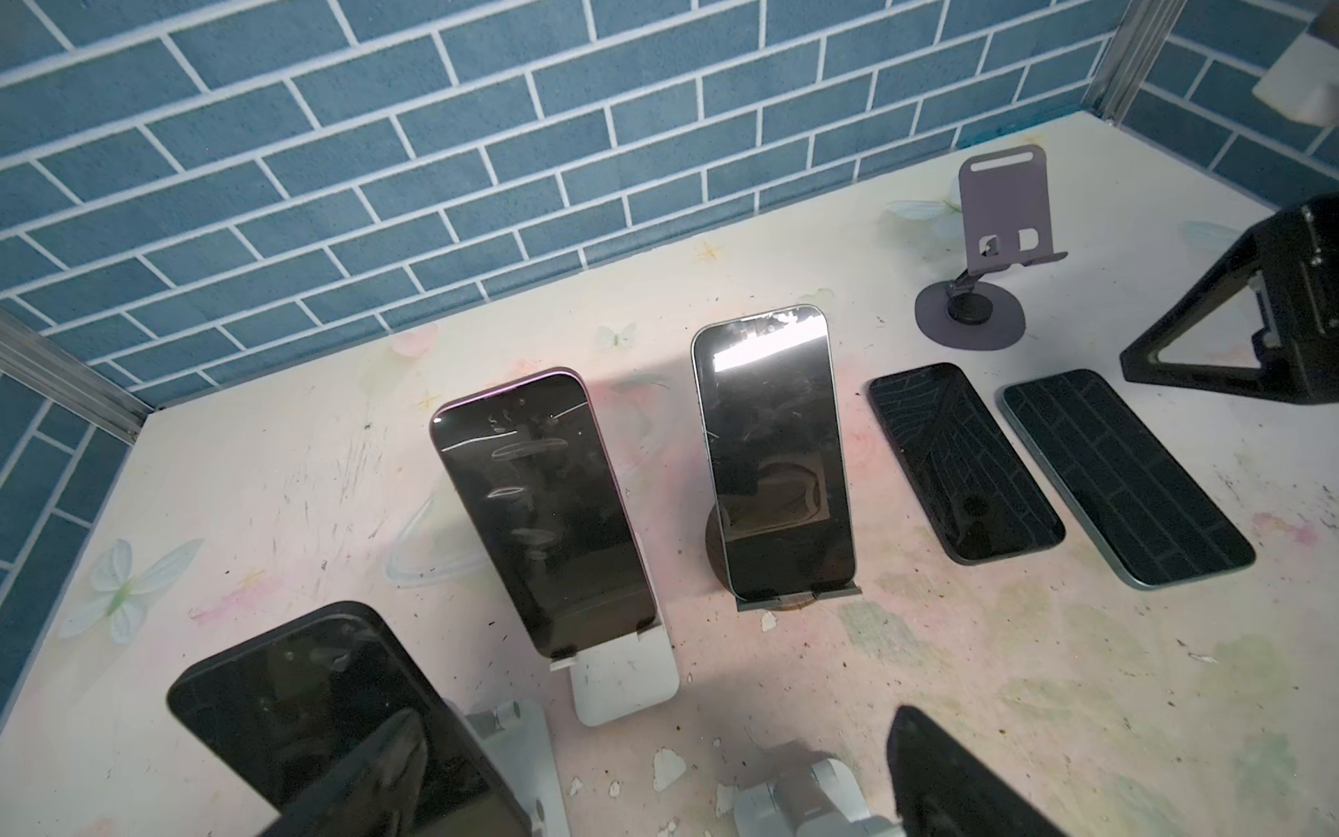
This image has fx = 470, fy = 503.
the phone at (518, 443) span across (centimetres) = 7.0
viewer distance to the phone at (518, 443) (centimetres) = 21.2
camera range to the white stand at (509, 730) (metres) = 0.282
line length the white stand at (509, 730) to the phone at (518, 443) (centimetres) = 17.7
